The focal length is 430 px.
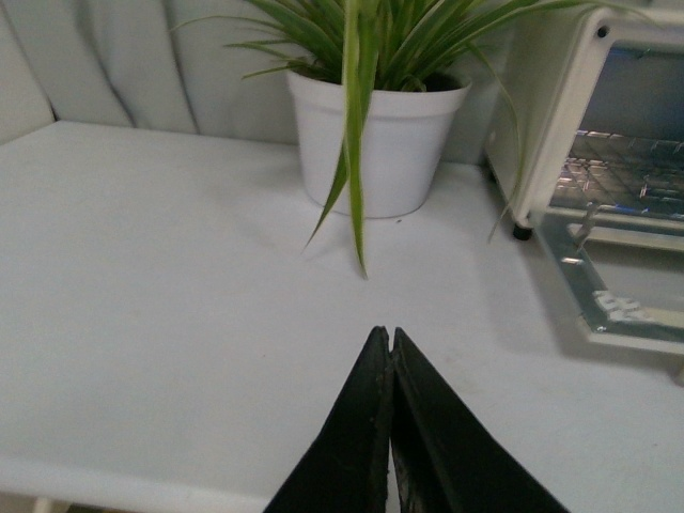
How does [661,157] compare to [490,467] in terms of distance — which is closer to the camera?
[490,467]

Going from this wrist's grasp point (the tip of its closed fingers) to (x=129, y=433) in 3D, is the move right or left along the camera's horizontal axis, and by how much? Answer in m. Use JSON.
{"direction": "left", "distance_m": 0.123}

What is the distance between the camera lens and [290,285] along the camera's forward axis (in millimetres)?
345

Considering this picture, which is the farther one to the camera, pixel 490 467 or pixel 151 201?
pixel 151 201

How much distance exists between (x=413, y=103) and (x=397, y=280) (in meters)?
0.147

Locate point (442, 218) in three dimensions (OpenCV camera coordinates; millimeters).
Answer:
(108, -47, 455)

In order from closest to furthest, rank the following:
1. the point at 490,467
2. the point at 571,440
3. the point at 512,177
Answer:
the point at 490,467
the point at 571,440
the point at 512,177

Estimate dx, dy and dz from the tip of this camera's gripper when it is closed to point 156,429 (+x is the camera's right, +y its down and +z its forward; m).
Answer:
(-0.110, 0.069, 0.129)

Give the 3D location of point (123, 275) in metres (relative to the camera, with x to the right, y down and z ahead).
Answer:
(-0.175, 0.010, 0.340)

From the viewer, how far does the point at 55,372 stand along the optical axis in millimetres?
257

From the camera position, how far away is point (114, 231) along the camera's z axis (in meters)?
0.394

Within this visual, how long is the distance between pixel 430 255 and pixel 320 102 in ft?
0.553

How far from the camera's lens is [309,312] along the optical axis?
0.319 meters

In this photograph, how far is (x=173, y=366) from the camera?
26.7 cm

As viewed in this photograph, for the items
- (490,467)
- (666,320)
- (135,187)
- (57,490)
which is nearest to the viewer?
(490,467)

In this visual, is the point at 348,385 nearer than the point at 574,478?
Yes

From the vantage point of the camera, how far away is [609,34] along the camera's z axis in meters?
0.295

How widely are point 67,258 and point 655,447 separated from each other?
0.439 meters

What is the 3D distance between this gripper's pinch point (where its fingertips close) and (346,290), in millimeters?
243

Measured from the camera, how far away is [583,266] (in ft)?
1.036

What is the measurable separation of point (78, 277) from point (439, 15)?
36.7 centimetres

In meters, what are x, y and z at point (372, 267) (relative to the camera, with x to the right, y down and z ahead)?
(0.027, 0.004, 0.374)

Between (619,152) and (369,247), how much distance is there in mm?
326

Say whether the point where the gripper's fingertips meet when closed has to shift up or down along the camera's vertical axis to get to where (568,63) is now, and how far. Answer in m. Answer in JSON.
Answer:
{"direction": "up", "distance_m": 0.170}

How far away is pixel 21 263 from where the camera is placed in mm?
344

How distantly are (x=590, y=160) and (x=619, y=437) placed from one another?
338 mm

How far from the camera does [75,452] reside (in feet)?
0.712
